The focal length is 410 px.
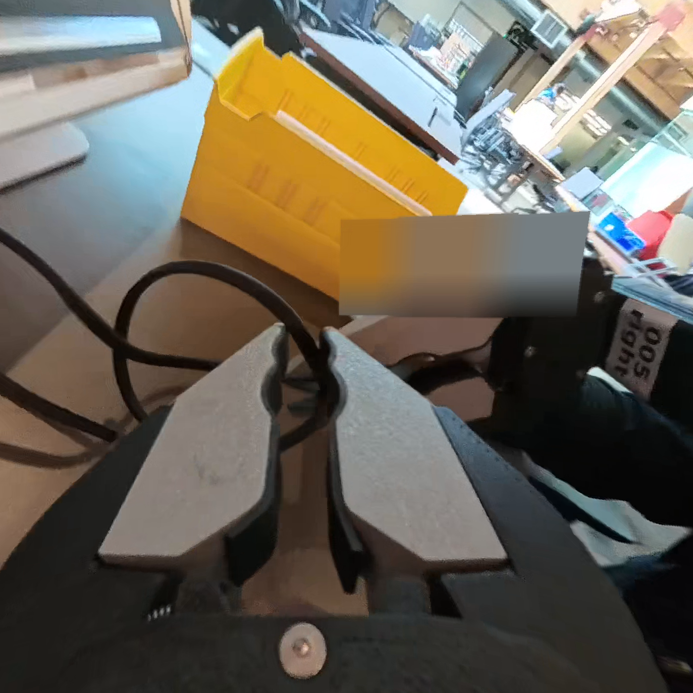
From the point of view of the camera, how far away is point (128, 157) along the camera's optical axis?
0.323 metres

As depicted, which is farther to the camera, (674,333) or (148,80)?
(148,80)

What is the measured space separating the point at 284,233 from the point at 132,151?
151 millimetres

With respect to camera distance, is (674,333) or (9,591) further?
(674,333)

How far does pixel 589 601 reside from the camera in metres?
0.061

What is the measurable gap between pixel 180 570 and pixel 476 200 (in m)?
5.365

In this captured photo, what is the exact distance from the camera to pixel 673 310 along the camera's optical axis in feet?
0.595

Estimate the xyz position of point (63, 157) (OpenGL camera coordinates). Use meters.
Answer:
(-0.199, 0.131, -0.270)

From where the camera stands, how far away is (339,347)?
0.117 m

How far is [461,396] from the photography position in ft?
0.648

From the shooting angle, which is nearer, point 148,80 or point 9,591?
point 9,591

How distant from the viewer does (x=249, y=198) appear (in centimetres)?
29.6

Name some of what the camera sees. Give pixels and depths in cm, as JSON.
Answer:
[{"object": "yellow bin", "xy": [293, 176], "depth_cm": 28.4}]

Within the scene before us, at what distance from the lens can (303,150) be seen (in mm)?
272

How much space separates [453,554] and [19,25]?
0.230m

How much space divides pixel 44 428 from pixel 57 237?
0.128 metres

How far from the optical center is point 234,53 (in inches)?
11.76

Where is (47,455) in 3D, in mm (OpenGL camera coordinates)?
(-124, -45, -153)
